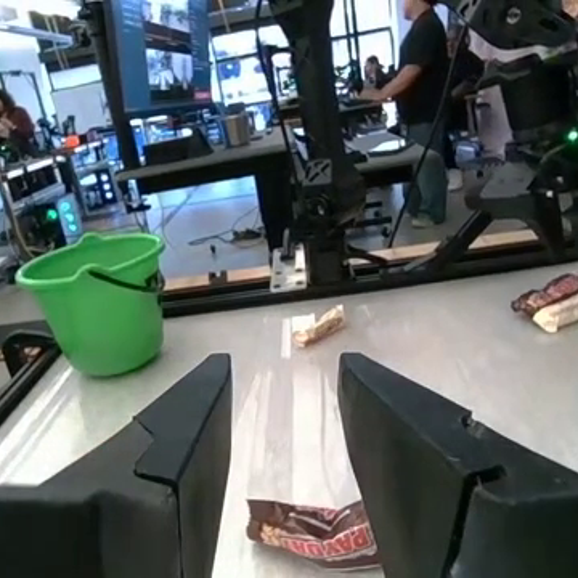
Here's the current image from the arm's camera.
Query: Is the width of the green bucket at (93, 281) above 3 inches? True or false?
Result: true
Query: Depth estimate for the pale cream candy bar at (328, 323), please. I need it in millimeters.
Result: approx. 598 millimeters
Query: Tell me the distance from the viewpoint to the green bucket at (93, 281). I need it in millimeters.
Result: approx. 526 millimeters
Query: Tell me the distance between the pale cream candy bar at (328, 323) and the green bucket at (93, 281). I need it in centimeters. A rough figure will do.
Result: approx. 26 centimeters
